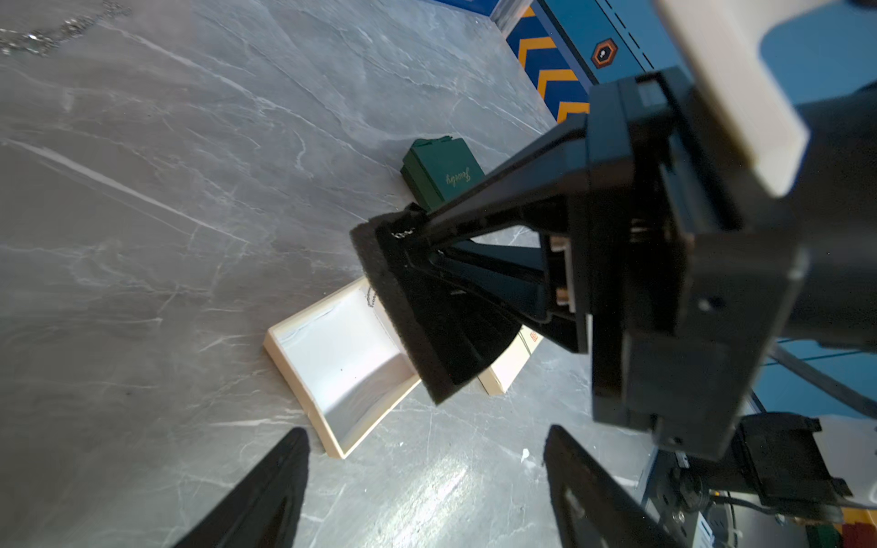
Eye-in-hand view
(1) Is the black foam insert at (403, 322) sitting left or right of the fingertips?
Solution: Left.
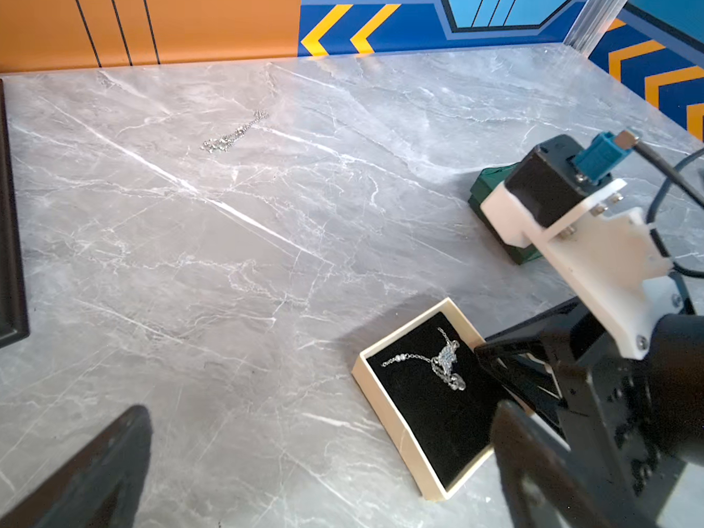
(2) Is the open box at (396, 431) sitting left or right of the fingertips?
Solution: Right.
